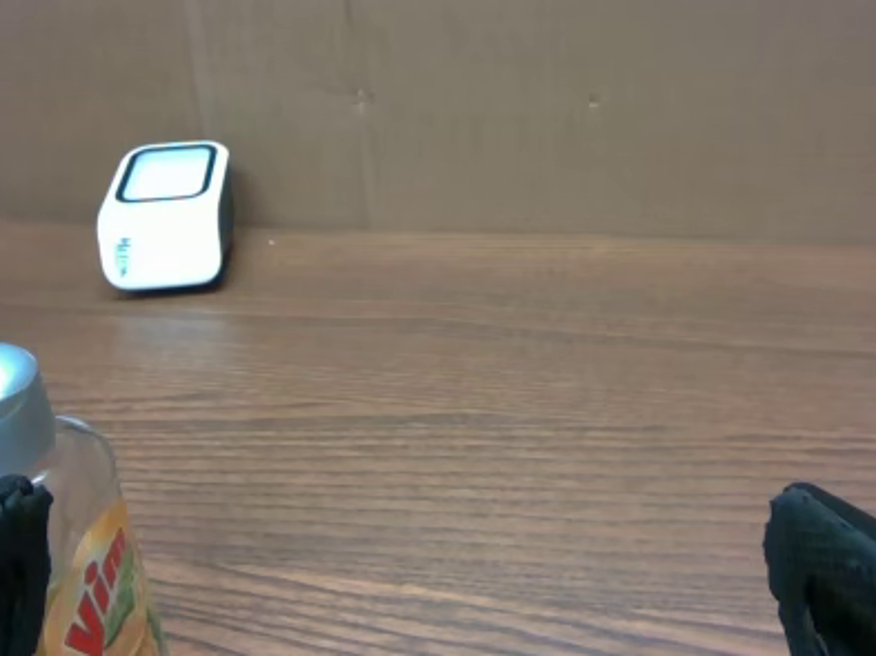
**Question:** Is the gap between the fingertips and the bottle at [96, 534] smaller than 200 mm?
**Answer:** Yes.

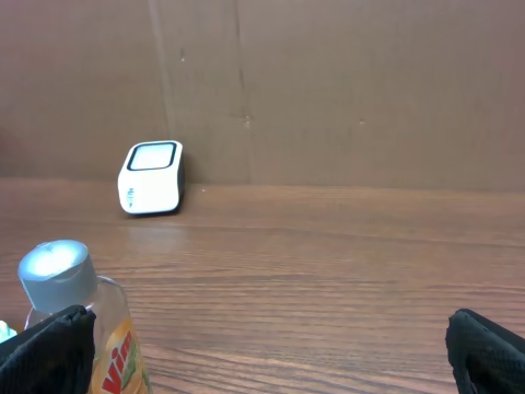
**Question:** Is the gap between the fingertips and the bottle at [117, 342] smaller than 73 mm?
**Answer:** No.

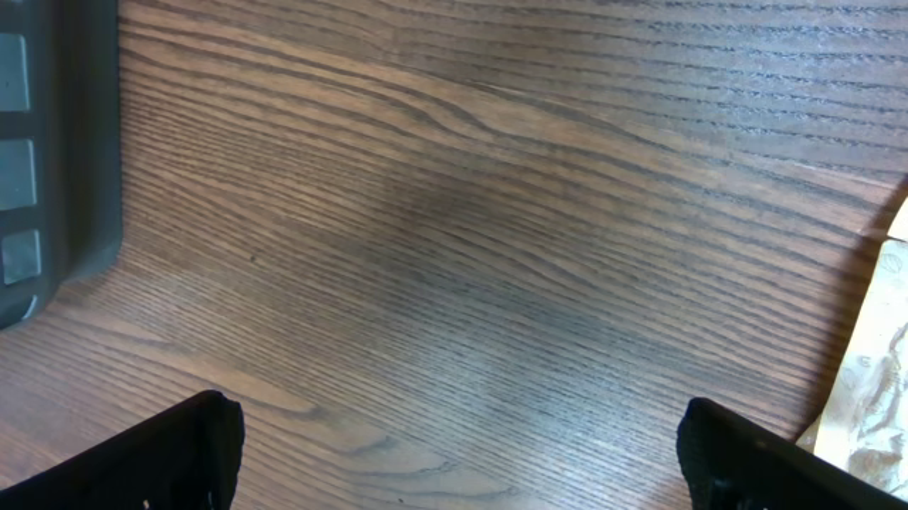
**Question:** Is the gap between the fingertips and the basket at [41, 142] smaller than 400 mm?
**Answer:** Yes.

